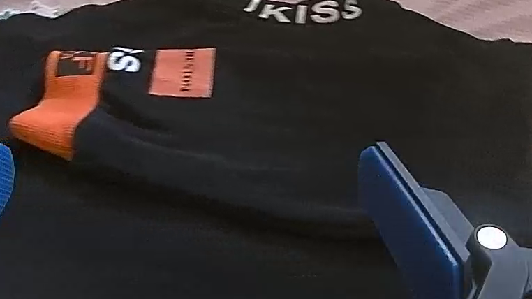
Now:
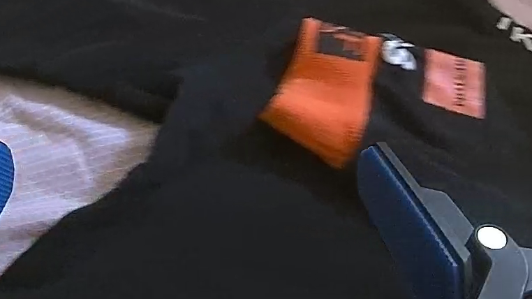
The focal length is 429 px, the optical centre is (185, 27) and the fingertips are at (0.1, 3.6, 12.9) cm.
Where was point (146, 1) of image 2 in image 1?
out of view
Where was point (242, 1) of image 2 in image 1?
[10, 49]
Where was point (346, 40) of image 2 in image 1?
[81, 61]
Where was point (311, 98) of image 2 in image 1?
[47, 112]
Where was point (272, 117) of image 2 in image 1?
[15, 132]
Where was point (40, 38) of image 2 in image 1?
out of view
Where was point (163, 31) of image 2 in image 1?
out of view
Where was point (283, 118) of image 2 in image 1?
[22, 130]
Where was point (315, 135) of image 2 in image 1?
[43, 139]
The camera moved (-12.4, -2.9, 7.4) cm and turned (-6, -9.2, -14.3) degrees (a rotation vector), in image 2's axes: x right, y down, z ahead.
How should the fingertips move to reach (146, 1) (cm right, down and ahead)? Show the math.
Same point in image 1: out of view, so can't triangulate
Estimated depth: about 30.6 cm
Right of the camera = (x - centre x) * depth / focal length = (146 - 185) * 30.6 / 429 = -2.8 cm
Down from the camera = (y - centre y) * depth / focal length = (1 - 27) * 30.6 / 429 = -1.9 cm
From the fingertips = (right, down, depth) - fingertips = (-2.8, -1.9, 30.6) - (0.1, 3.6, 12.9) = (-2.9, -5.5, 17.7) cm
Would closing now pinch that exact spot? no
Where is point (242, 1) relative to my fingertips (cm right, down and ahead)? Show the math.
Same point in image 1: (10, 49)
Lens distortion: too large to triangulate
Estimated depth: about 29.2 cm
Right of the camera = (x - centre x) * depth / focal length = (242 - 185) * 29.2 / 429 = 3.9 cm
Down from the camera = (y - centre y) * depth / focal length = (1 - 27) * 29.2 / 429 = -1.8 cm
From the fingertips = (right, down, depth) - fingertips = (3.9, -1.8, 29.2) - (0.1, 3.6, 12.9) = (3.8, -5.4, 16.3) cm
Would closing now pinch that exact spot? no
